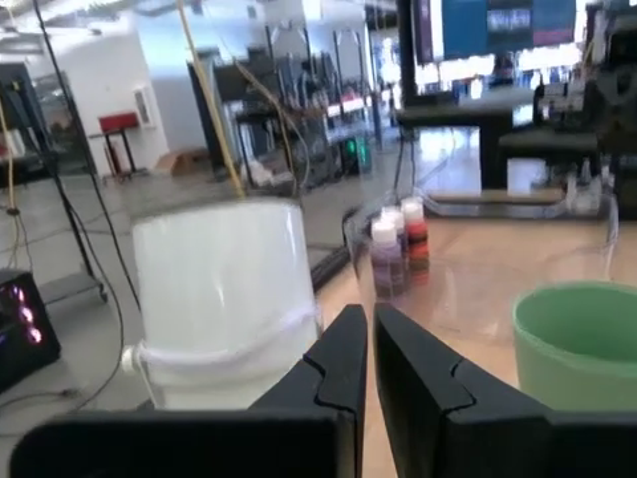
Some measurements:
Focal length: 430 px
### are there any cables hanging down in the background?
yes, a few cables hang down on the left side.

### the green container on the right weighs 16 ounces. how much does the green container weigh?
16 ounces

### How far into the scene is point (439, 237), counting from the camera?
0.70 m

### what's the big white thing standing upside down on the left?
it looks like an upside-down white plastic bucket.

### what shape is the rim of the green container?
round

